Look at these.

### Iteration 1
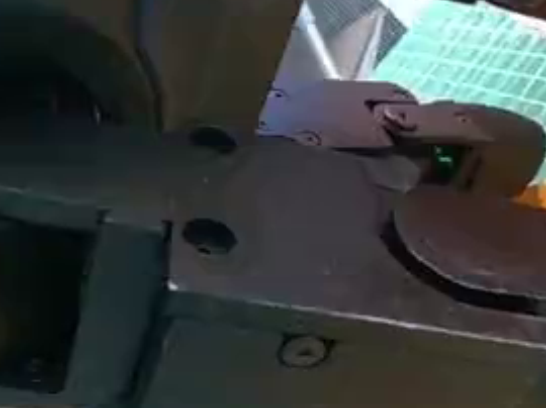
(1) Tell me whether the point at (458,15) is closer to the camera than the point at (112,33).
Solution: No
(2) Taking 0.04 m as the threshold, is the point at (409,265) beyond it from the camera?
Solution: Yes
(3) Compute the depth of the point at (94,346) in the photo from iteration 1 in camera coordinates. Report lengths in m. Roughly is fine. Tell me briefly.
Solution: 0.06 m or so.

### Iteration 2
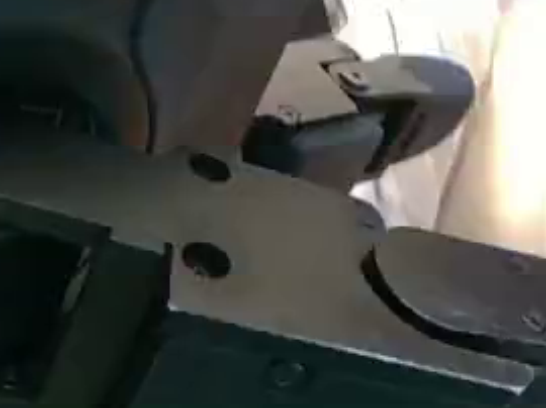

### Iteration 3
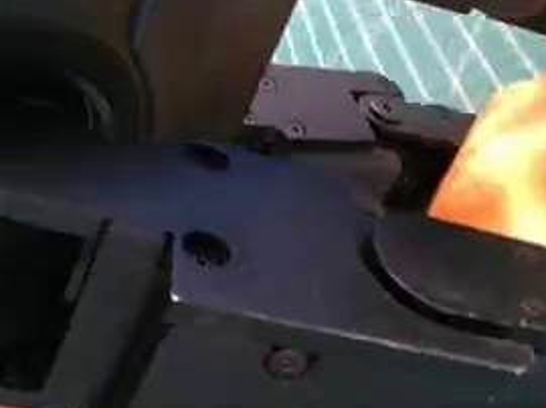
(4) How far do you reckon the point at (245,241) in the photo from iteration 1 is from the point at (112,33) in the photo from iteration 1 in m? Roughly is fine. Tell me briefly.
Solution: About 0.02 m apart.
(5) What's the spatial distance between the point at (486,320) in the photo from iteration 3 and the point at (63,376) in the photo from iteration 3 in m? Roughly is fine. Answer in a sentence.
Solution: I'd say 0.04 m.
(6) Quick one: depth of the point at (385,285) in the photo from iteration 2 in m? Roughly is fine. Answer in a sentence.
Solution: The depth is 0.07 m.
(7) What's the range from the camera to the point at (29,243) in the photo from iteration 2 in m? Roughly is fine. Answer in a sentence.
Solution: Its depth is about 0.06 m.
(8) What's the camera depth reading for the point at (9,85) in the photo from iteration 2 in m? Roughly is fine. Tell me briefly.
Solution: Depth: 0.06 m.
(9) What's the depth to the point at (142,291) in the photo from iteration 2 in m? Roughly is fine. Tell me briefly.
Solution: Roughly 0.06 m.
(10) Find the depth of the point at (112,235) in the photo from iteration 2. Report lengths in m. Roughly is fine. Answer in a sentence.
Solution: It's 0.06 m away.
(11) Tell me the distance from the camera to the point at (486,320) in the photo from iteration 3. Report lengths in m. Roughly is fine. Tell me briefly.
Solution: 0.07 m from the camera.
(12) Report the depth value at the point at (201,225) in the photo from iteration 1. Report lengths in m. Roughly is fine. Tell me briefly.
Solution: 0.06 m or so.
